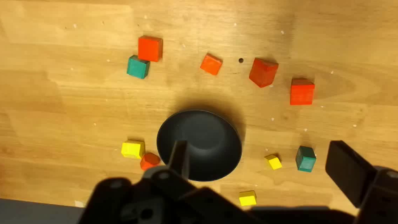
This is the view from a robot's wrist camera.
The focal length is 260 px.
which of the small yellow block at [273, 163] and the wedge-like block at [263, 72] does the camera see from farther away
=> The small yellow block
What distance is the green block at [138, 67] from the camera at?
=> 19.1 inches
what depth is the red-orange block at [149, 161] at
=> 23.1 inches
I need the width of the green block at [138, 67].
=> 1.6 inches
